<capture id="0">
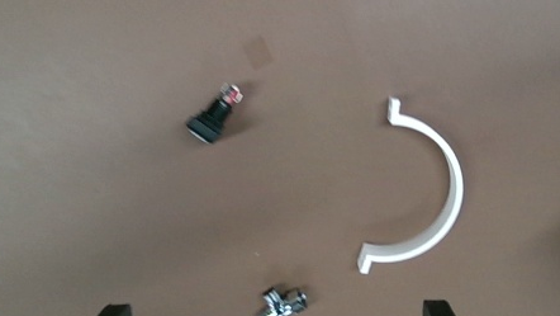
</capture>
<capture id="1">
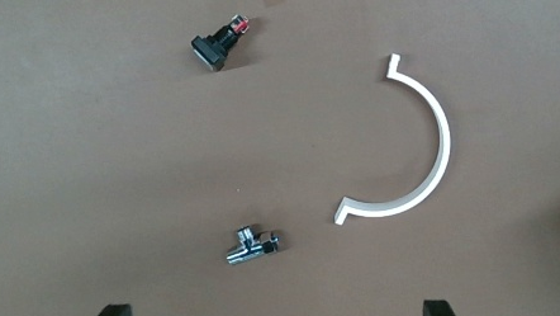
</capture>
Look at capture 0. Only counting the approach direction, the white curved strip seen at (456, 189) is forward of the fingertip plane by 34.9 cm.
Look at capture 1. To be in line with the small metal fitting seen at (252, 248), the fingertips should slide 5.6 cm left.
